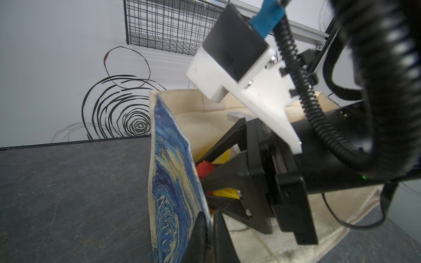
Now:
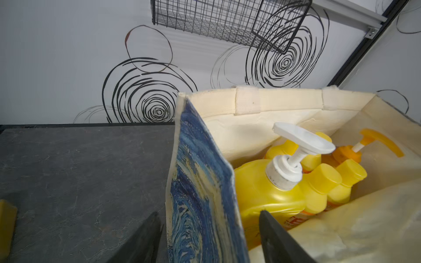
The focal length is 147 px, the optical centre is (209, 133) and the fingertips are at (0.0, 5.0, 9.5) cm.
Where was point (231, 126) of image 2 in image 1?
[201, 122]
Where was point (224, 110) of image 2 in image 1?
[193, 107]
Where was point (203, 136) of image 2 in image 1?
[170, 122]
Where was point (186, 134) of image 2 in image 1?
[159, 126]
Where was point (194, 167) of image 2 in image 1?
[167, 154]
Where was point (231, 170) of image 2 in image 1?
[188, 142]
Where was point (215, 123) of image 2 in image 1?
[186, 119]
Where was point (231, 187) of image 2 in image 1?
[188, 153]
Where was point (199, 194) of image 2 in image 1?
[172, 178]
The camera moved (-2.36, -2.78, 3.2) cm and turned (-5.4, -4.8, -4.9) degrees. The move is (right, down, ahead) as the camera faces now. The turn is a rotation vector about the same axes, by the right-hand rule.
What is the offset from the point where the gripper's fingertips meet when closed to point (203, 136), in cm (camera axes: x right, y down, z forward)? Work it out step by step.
Match in image 1: (170, 122)
Lens distortion: small
Corrected for the turn = (170, 122) rotated by (5.4, 4.8, 4.9) degrees = (184, 105)
Shift in y = 105 − 136 = -31 px
Pixels from centre = 105 − 133 = -28 px
Depth = (focal length × move down − pixels from centre × move ahead) / shift = (147 × (-2.78) − (-28) × 3.2) / (-31) = (-408.66 − (-89.6)) / (-31) = -319.06 / (-31) = 10.3 cm
Right of the camera = (x − centre x) × depth / focal length = (203 − 209) × 10.3 / 147 = -0.4 cm
Down from the camera = (y − centre y) × depth / focal length = (136 − 133) × 10.3 / 147 = 0.2 cm
From the fingertips = (right, down, depth) − fingertips = (-0.4, 0.2, 10.3) − (0.0, 5.0, 9.5) = (-0.4, -4.8, 0.8) cm
Would the fingertips close on that exact spot? no
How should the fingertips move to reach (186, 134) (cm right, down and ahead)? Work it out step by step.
Match in image 1: (159, 126)
Lens distortion: small
Corrected for the turn = (159, 126) rotated by (5.4, 4.8, 4.9) degrees = (173, 109)
Shift in y = 109 − 134 = -25 px
Pixels from centre = 109 − 133 = -24 px
Depth = (focal length × move down − pixels from centre × move ahead) / shift = (147 × (-2.78) − (-24) × 3.2) / (-25) = (-408.66 − (-76.8)) / (-25) = -331.86 / (-25) = 13.3 cm
Right of the camera = (x − centre x) × depth / focal length = (186 − 209) × 13.3 / 147 = -2.1 cm
Down from the camera = (y − centre y) × depth / focal length = (134 − 133) × 13.3 / 147 = 0.1 cm
From the fingertips = (right, down, depth) − fingertips = (-2.1, 0.1, 13.3) − (0.0, 5.0, 9.5) = (-2.1, -4.9, 3.8) cm
Would the fingertips close on that exact spot? no
